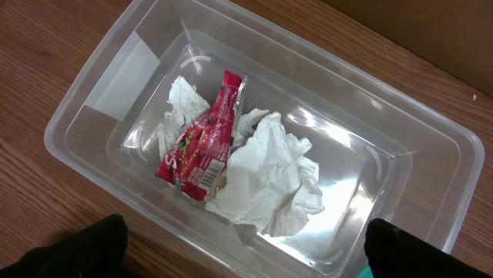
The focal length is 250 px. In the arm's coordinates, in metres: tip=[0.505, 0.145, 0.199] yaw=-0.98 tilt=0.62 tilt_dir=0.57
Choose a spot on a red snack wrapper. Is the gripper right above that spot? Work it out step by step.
Red snack wrapper: at (192, 166)
Where the gripper would land: (243, 199)
Offset right in the image ≈ -0.053 m
Offset up in the image ≈ 0.033 m
Image right, in the arm's axes = (cos(yaw), sin(yaw)) = (cos(-0.98), sin(-0.98)) = (0.557, -0.830)
Image up, in the arm's axes = (-sin(yaw), cos(yaw)) = (0.830, 0.557)
Move = offset right · image right + offset up · image up = -0.053 · (0.557, -0.830) + 0.033 · (0.830, 0.557) = (-0.002, 0.062) m
Target = tip + move = (0.505, 0.145) + (-0.002, 0.062) = (0.503, 0.207) m
Distance to move = √((-0.002)² + 0.062²) = 0.062 m
Lined up (within 0.02 m)? 0.062 ≥ 0.02, so no
